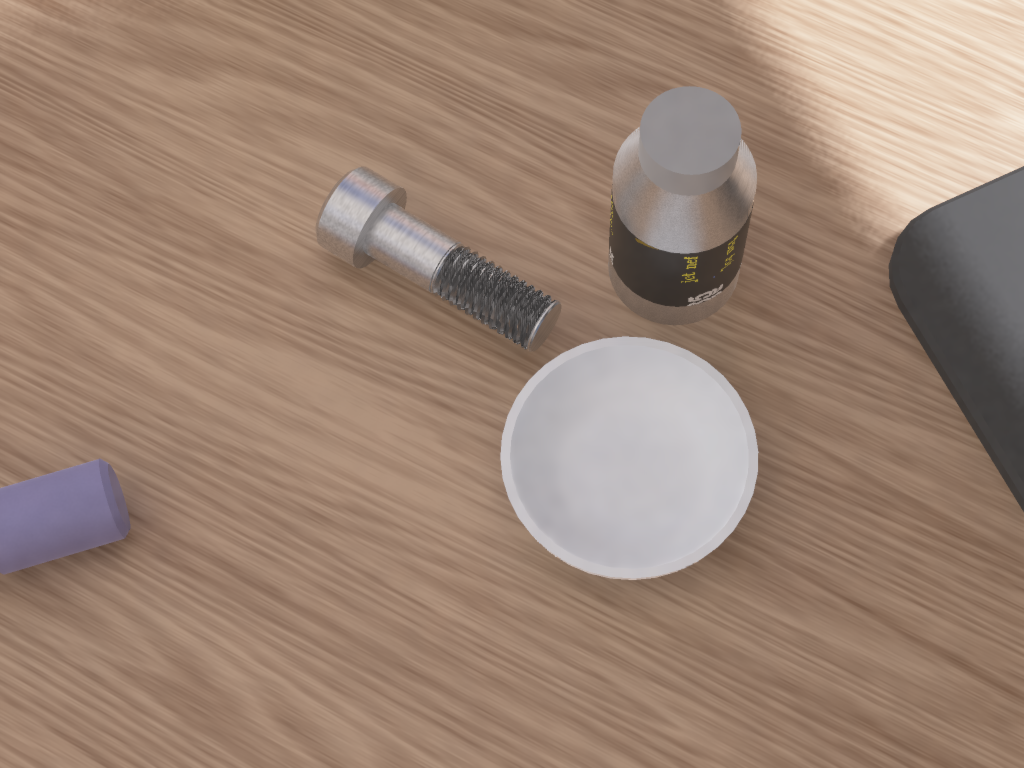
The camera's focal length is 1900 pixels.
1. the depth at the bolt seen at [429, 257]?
Approximately 621 millimetres.
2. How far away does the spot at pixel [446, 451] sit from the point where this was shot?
Roughly 622 millimetres from the viewpoint.
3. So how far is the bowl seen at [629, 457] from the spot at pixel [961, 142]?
167 millimetres or so.
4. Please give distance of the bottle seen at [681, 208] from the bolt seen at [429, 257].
I get 93 millimetres.
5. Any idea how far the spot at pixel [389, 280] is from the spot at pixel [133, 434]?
That's roughly 100 millimetres.
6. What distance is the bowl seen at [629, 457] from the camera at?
The camera is 615 millimetres from the bowl seen at [629, 457].
